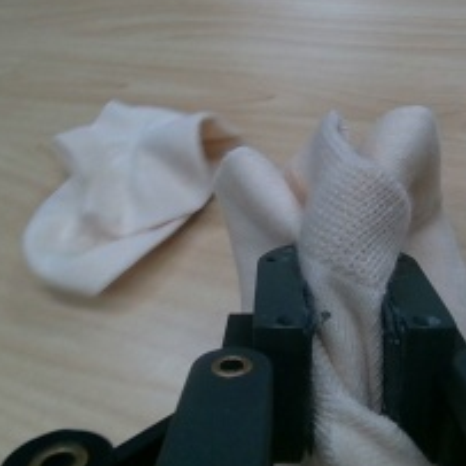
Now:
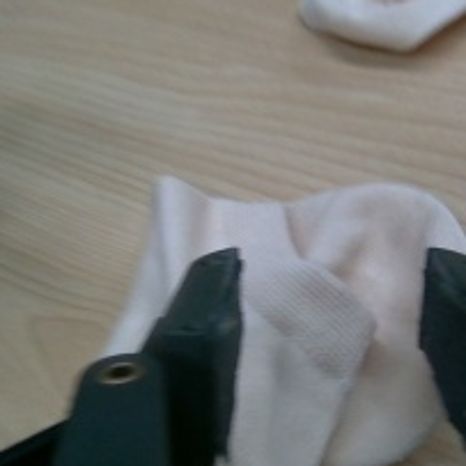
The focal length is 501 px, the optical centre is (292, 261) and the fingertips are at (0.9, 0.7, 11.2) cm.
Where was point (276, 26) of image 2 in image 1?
[7, 251]
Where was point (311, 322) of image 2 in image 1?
out of view
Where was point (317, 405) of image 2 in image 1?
out of view
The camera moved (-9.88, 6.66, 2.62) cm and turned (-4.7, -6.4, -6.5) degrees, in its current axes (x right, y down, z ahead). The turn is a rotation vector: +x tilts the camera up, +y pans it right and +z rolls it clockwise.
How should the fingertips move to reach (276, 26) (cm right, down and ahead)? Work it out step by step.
Match in image 1: (7, 251)
Lens distortion: small
Corrected for the turn = (7, 251) rotated by (4.7, 6.4, 6.5) degrees = (80, 184)
Disparity in x = 80 - 276 = -196 px
Pixels from centre = 80 - 292 = -212 px
Depth = (focal length · move right - pixels from centre · move ahead) / disparity = (501 · (-9.88) - (-212) · 2.62) / (-196) = (-4949.88 - (-555.44)) / (-196) = -4394.44 / (-196) = 22.4 cm
Right of the camera = (x - centre x) · depth / focal length = (276 - 292) · 22.4 / 501 = -0.7 cm
Down from the camera = (y - centre y) · depth / focal length = (26 - 261) · 22.4 / 501 = -10.5 cm
Offset = (right, down, depth) - fingertips = (-0.7, -10.5, 22.4) - (0.9, 0.7, 11.2) = (-1.6, -11.2, 11.2) cm
If I closed now, would that point be between the fingertips? no
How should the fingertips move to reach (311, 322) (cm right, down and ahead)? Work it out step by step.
Match in image 1: out of view, so can't triangulate
Depth by eye ≈ 11.0 cm
Right of the camera = (x - centre x) · depth / focal length = (311 - 292) · 11.0 / 501 = 0.4 cm
Down from the camera = (y - centre y) · depth / focal length = (322 - 261) · 11.0 / 501 = 1.3 cm
Offset = (right, down, depth) - fingertips = (0.4, 1.3, 11.0) - (0.9, 0.7, 11.2) = (-0.5, 0.6, -0.2) cm
If I closed now, would that point be between the fingertips? yes
